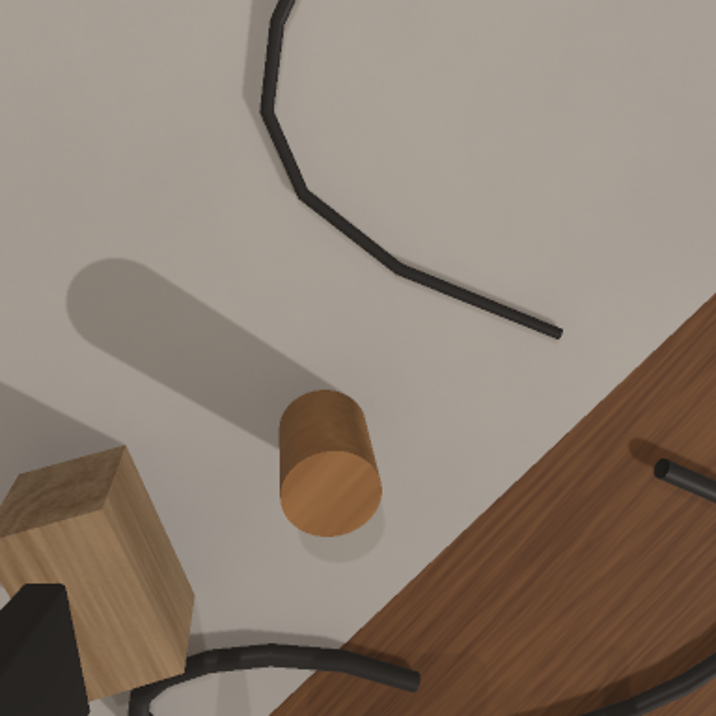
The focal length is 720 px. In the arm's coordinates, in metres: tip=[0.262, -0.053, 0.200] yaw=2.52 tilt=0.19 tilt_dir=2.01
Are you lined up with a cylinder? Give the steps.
Cylinder: at (327, 465)
Going straight down, the gripper lands at: (366, 324)
Error right in the image ≈ -0.014 m
Error up in the image ≈ -0.022 m
Image right, in the arm's axes = (cos(yaw), sin(yaw)) = (cos(2.52), sin(2.52)) = (-0.813, 0.582)
Image up, in the arm's axes = (-sin(yaw), cos(yaw)) = (-0.582, -0.813)
Move = error right · image right + error up · image up = -0.014 · (-0.813, 0.582) + (-0.022) · (-0.582, -0.813) = (0.024, 0.010) m
New position = tip + move = (0.262, -0.053) + (0.024, 0.010) = (0.286, -0.043) m
Distance to move = √(0.024² + 0.010²) = 0.026 m
Lined up (within 0.02 m)? 0.026 ≥ 0.02, so no
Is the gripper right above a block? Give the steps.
Block: at (99, 564)
Going straight down, the gripper lands at: (366, 324)
Error right in the image ≈ -0.070 m
Error up in the image ≈ -0.045 m
Image right, in the arm's axes = (cos(yaw), sin(yaw)) = (cos(2.52), sin(2.52)) = (-0.813, 0.582)
Image up, in the arm's axes = (-sin(yaw), cos(yaw)) = (-0.582, -0.813)
Move = error right · image right + error up · image up = -0.070 · (-0.813, 0.582) + (-0.045) · (-0.582, -0.813) = (0.083, -0.004) m
New position = tip + move = (0.262, -0.053) + (0.083, -0.004) = (0.345, -0.057) m
Distance to move = √(0.083² + (-0.004)²) = 0.083 m
Lined up (within 0.02 m)? 0.083 ≥ 0.02, so no
